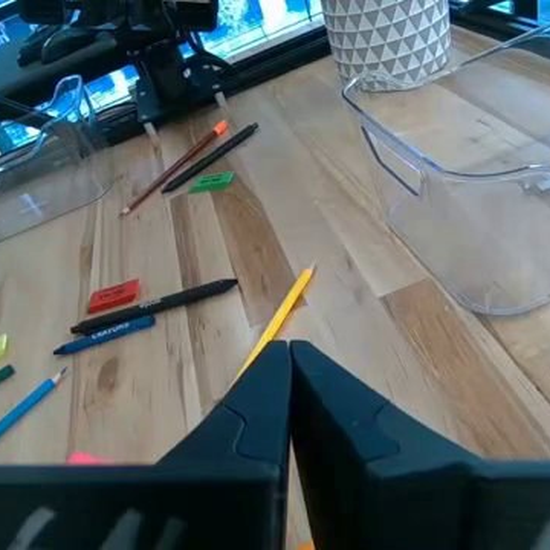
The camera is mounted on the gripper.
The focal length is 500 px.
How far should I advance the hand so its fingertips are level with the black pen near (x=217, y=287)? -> 26.9 cm
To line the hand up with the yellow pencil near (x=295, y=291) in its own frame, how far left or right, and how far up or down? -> 2.5 cm right, 8.0 cm down
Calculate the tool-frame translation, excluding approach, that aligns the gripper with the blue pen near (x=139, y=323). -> 9.5 cm left, 11.6 cm down
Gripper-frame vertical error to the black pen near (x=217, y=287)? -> 9.0 cm down
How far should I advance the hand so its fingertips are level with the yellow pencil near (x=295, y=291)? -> 23.8 cm
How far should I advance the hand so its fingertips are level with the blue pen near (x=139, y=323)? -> 25.9 cm
